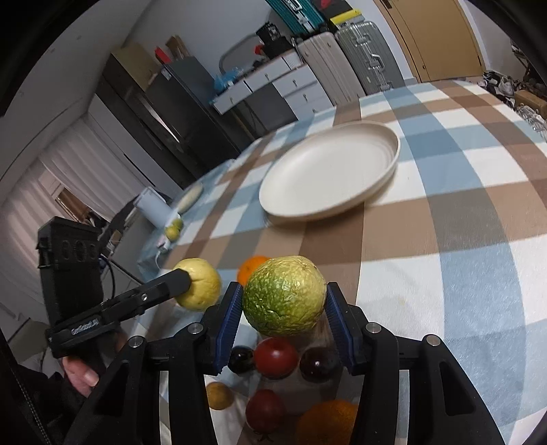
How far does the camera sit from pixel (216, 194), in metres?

It's about 0.491 m away.

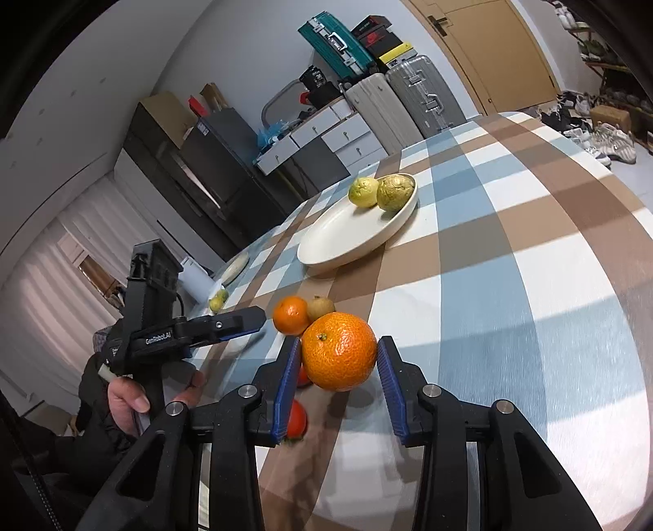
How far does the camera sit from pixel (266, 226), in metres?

It's about 2.468 m away.

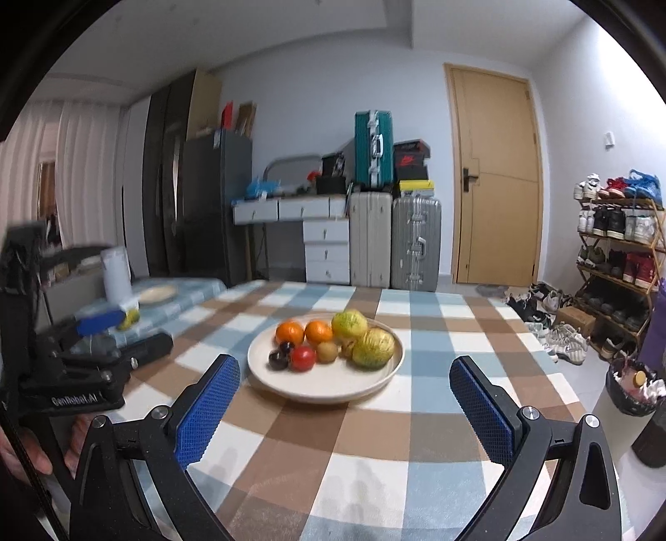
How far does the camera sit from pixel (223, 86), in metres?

It's about 2.112 m away.

